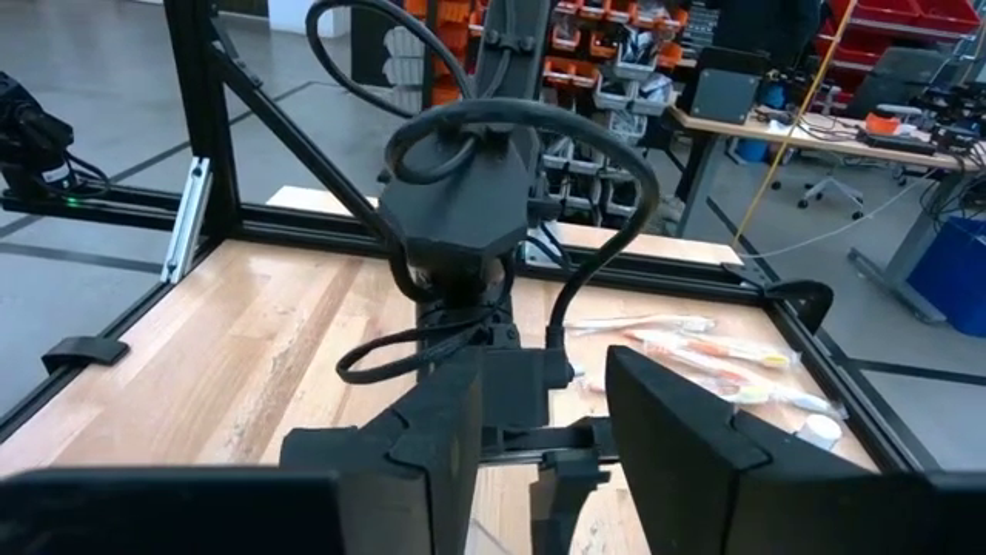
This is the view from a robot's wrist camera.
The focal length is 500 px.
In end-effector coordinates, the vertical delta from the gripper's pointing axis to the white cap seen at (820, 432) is 7 inches down.
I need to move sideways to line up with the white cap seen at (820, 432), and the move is 9 inches to the right.
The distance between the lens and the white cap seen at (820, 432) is 14 inches.
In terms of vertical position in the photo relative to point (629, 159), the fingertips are further down.
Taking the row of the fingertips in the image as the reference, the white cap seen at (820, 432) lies below it.
